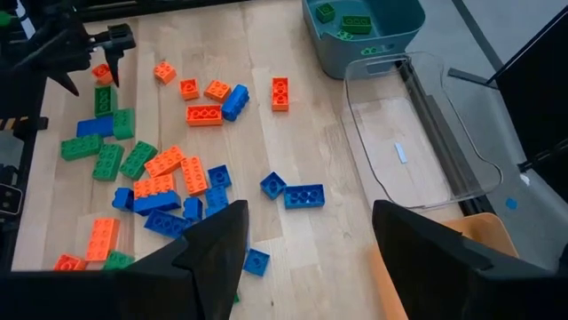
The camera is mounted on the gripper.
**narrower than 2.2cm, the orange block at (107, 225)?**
no

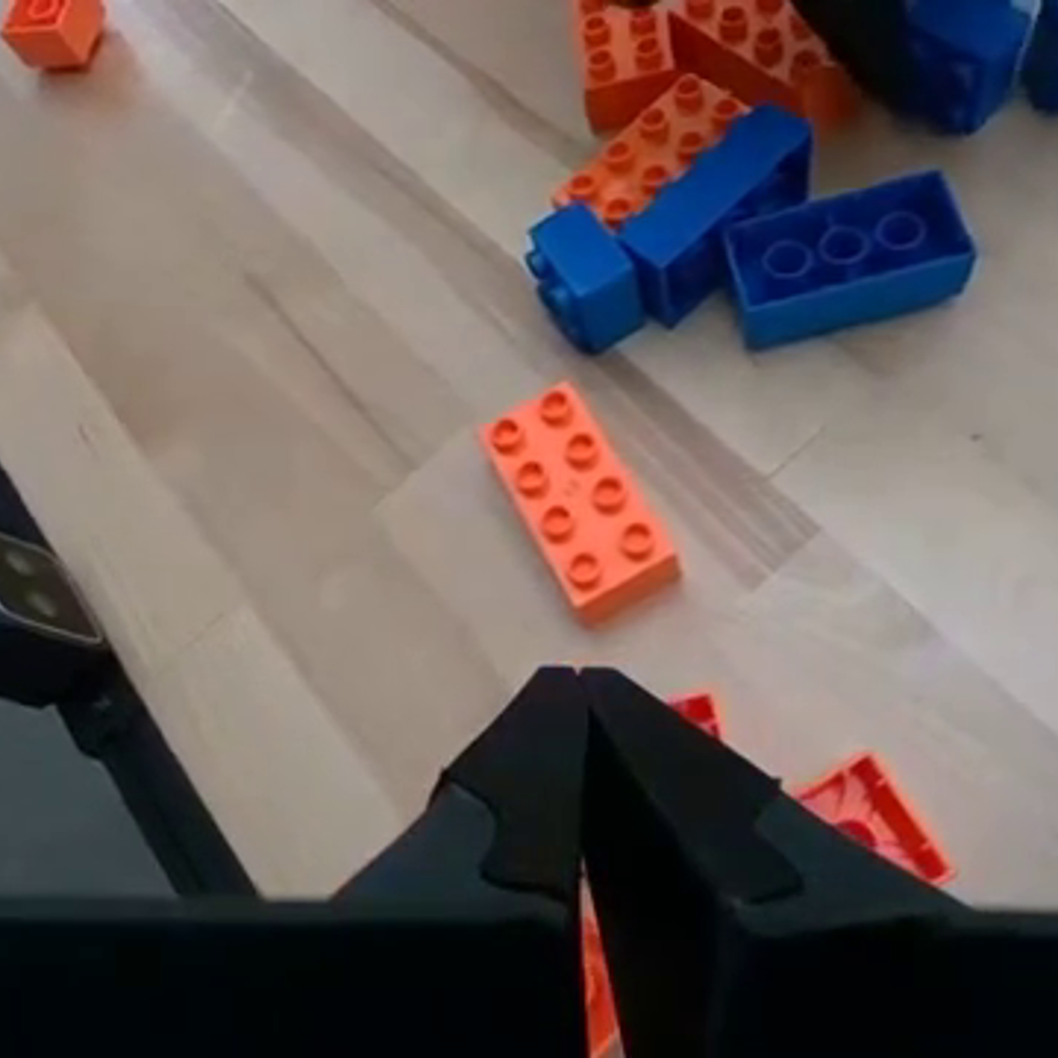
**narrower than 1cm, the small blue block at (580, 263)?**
no

